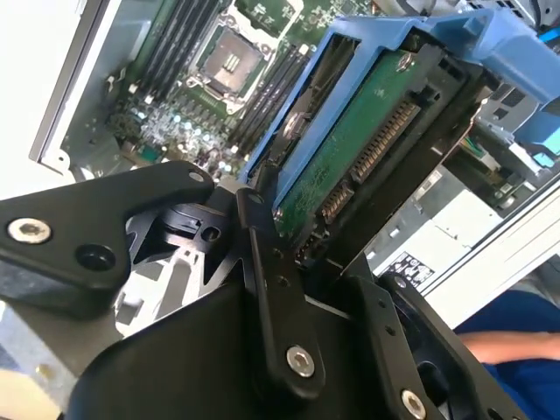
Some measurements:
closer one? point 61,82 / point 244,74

point 61,82

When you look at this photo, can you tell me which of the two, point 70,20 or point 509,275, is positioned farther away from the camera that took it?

point 509,275

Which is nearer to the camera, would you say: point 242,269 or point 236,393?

point 236,393

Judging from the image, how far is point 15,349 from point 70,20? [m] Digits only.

0.281

